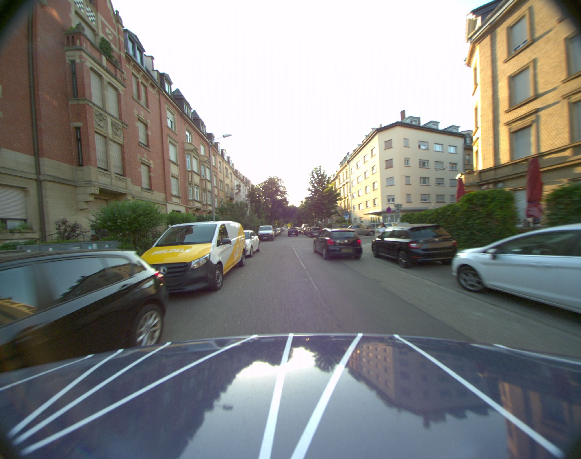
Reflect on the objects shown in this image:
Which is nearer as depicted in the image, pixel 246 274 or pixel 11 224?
pixel 246 274

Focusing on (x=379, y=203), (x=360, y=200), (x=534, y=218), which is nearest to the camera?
(x=534, y=218)

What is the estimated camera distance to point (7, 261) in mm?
4429

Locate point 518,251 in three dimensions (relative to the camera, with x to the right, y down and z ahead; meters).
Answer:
(3.96, 0.34, 3.55)

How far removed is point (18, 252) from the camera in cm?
720

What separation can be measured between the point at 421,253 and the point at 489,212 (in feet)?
15.3

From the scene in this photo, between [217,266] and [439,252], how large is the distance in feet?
21.6

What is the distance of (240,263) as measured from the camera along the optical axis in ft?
26.5

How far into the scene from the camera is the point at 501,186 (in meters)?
14.5

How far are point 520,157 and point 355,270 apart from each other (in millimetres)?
15207

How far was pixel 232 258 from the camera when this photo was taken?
675cm

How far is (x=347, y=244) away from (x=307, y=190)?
924 inches

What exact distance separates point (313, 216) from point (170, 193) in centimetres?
2868

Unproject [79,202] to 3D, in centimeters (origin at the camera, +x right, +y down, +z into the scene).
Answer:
(-1145, -160, 1104)

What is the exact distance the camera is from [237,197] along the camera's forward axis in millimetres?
50342

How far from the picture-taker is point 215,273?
5.14 metres

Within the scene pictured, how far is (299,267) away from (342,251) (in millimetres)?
1815

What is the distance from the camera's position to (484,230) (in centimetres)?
859

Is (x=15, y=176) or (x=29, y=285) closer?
(x=29, y=285)

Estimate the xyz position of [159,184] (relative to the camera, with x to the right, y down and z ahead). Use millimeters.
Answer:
(-12634, -4543, 19429)

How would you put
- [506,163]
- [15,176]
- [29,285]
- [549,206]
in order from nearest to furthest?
[29,285], [549,206], [15,176], [506,163]

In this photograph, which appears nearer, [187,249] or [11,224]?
[187,249]

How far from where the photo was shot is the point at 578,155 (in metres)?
10.7
